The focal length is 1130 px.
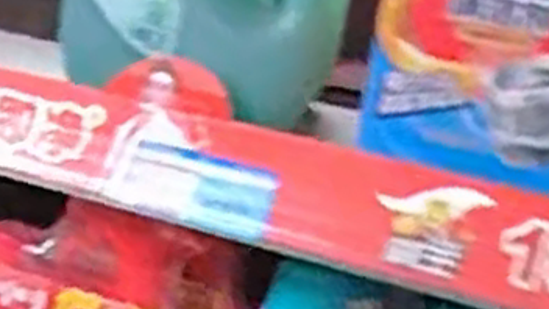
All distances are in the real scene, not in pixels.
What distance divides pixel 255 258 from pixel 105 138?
135mm

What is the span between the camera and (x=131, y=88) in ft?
2.02

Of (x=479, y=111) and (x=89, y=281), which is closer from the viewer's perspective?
(x=479, y=111)

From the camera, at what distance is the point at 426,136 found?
0.58m

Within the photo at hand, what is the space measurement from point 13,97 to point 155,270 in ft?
0.46

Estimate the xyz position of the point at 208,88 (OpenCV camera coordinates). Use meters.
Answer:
(-0.035, -0.035, 0.599)

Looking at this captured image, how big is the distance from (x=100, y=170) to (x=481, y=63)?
8.12 inches

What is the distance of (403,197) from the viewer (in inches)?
22.53

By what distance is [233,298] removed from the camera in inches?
27.82

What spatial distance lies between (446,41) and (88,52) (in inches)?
11.18

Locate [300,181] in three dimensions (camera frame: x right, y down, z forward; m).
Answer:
(0.013, 0.014, 0.583)

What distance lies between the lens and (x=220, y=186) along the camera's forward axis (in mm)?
591

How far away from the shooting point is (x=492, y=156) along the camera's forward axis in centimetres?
57.6

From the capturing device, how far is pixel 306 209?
0.58 meters

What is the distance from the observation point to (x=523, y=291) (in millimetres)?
547

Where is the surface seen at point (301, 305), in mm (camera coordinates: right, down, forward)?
(16, 90, 691)

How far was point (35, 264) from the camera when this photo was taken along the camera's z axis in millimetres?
690

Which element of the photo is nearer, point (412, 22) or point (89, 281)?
point (412, 22)

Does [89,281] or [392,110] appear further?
[89,281]

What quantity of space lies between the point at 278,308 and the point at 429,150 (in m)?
0.17

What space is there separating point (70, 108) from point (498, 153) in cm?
22.8
